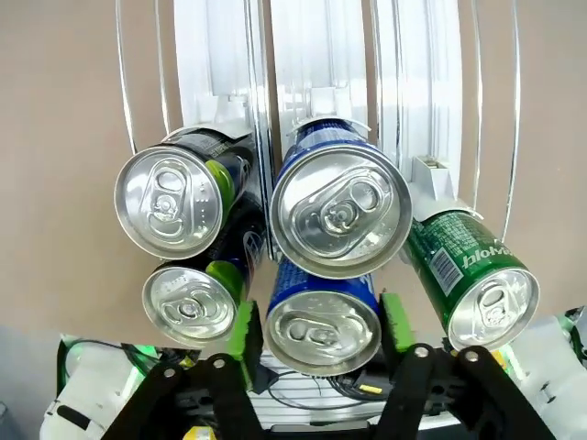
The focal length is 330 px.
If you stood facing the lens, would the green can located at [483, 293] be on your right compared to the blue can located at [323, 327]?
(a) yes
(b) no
(b) no

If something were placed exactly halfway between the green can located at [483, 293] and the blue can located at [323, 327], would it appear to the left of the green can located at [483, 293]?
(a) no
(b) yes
(b) yes

